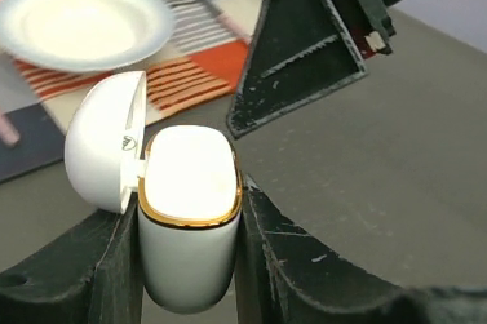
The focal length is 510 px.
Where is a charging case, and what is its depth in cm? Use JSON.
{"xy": [186, 183], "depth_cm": 11.2}
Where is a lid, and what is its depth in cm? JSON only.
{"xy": [106, 132], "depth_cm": 10.6}
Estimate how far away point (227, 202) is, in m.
0.109
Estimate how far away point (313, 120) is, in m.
0.550
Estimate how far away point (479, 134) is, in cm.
56.2
